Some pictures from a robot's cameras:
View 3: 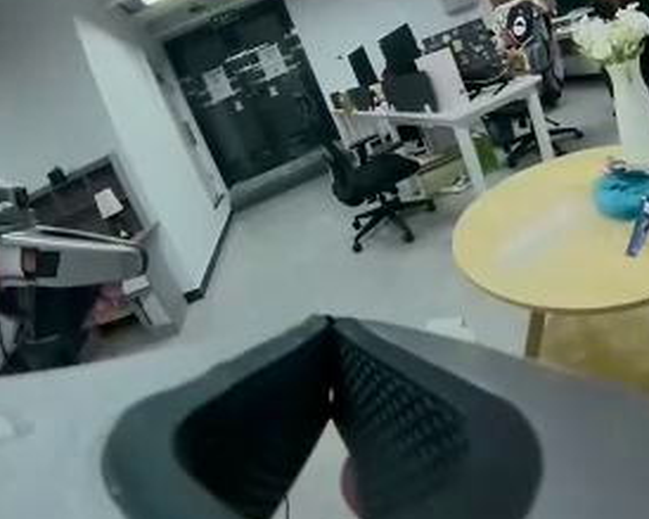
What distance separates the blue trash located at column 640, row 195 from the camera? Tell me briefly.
Around 0.50 meters.

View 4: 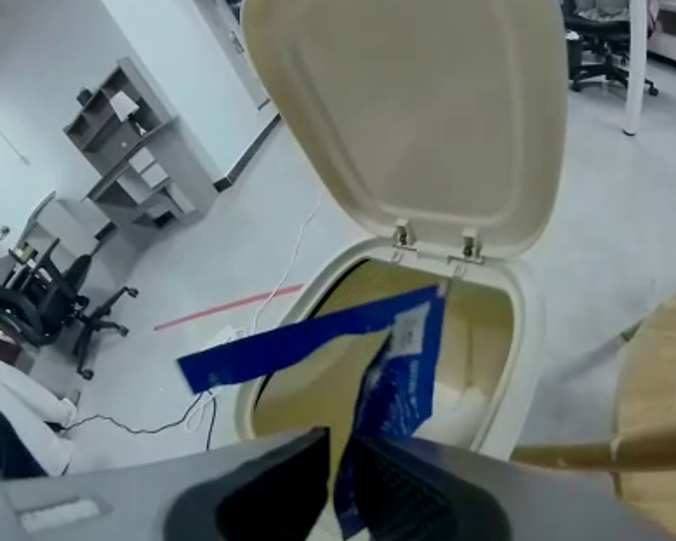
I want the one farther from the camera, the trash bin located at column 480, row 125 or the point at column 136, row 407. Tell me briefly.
That would be the point at column 136, row 407.

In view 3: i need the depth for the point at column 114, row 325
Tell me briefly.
2.79 meters from the camera.

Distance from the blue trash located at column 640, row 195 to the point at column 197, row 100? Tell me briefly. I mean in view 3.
They're about 4.89 meters apart.

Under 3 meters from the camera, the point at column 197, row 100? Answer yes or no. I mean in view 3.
No

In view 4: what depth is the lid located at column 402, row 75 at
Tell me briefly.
0.12 meters.

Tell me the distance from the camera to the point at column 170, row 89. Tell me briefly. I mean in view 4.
1.60 meters.

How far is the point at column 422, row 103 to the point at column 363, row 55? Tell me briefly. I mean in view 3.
About 1.25 meters, straight-line.

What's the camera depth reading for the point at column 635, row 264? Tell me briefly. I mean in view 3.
I'd estimate 0.46 meters.

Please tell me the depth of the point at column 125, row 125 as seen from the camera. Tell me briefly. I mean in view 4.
Close to 1.59 meters.

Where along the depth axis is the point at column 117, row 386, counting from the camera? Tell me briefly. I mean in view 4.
I'd say 0.96 meters.

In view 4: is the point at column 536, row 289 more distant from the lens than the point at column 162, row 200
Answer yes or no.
No

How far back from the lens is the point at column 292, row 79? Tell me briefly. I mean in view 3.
Around 4.35 meters.

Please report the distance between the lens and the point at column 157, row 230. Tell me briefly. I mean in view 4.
Roughly 2.24 meters from the viewpoint.

